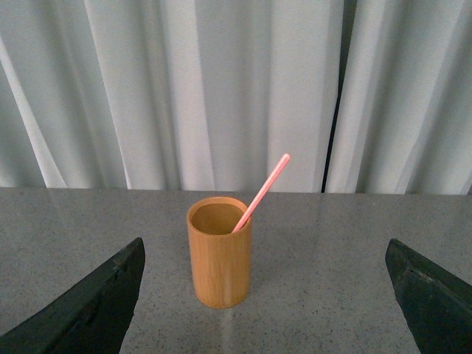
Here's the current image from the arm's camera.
1. Fingertips to the holder near (219, 253), what's the distance, in millimetres?
245 millimetres
2. Is the chopstick near (262, 192) right of the gripper or left of it?
right
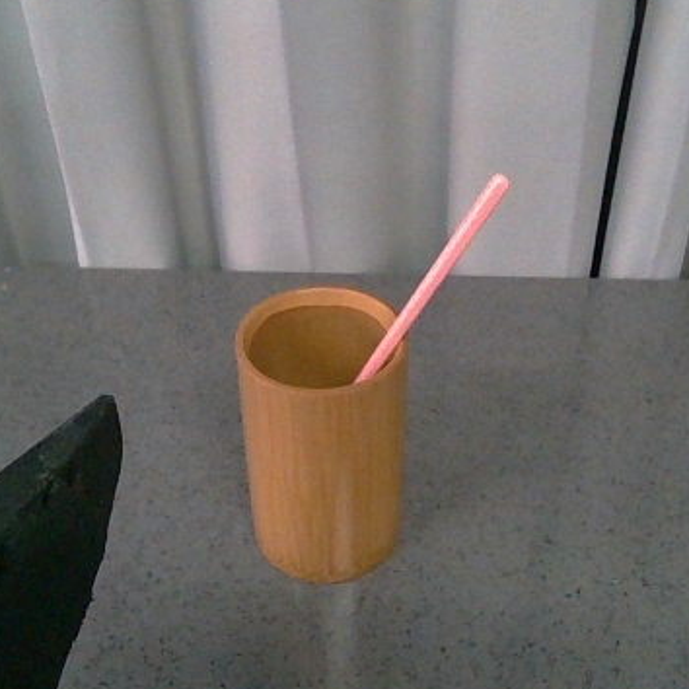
3. Fingertips to the holder near (320, 436), what's the distance, in millimetres?
245 millimetres
4. Is the chopstick near (435, 275) right of the gripper or left of it?
right
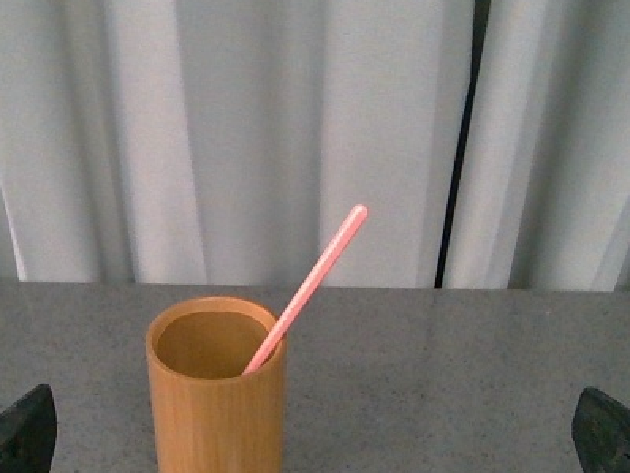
5. Fingertips to the chopstick near (303, 290), what's the distance, in millimetres?
238 millimetres
6. Is the holder near (216, 421) right of the gripper or left of it?
left
